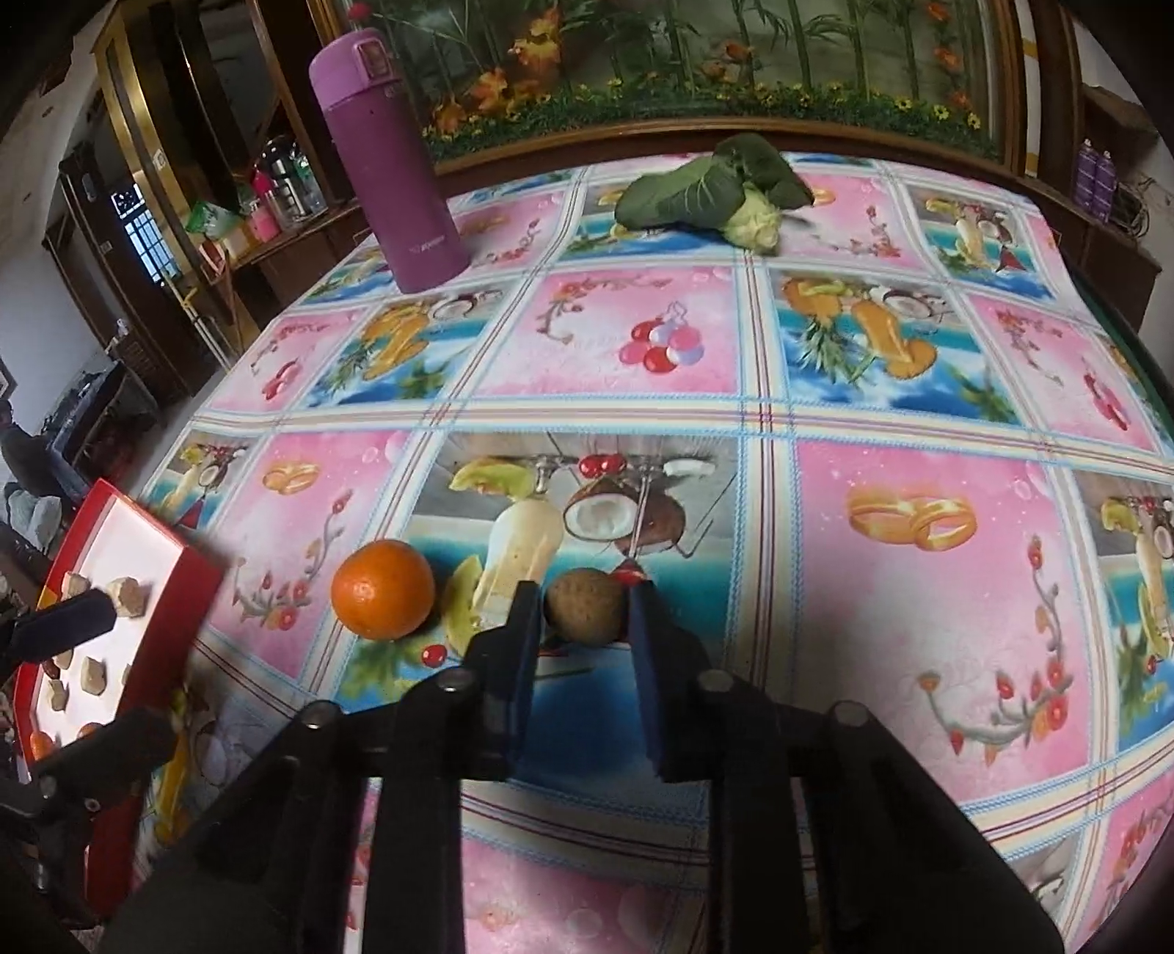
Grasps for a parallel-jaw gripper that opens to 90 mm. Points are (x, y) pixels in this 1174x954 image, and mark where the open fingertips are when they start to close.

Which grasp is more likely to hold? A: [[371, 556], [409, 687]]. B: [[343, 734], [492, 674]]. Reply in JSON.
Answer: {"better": "A", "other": "misses"}

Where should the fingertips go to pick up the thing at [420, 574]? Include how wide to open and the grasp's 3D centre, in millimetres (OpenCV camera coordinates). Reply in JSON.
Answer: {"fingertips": [[335, 630], [472, 581]], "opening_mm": 57, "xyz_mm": [-62, 42, 140]}

